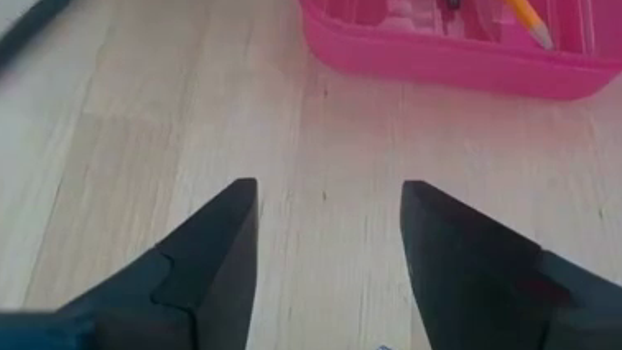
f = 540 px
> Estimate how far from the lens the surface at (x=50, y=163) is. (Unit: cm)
21.0 cm
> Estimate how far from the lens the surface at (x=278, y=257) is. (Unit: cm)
20.0 cm
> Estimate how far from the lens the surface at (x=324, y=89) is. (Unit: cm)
22.7 cm
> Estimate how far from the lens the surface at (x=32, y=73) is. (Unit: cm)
22.6 cm
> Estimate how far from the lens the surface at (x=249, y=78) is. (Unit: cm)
22.8 cm
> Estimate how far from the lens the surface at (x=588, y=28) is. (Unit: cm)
24.2 cm
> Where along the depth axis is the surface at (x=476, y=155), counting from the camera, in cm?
21.8 cm
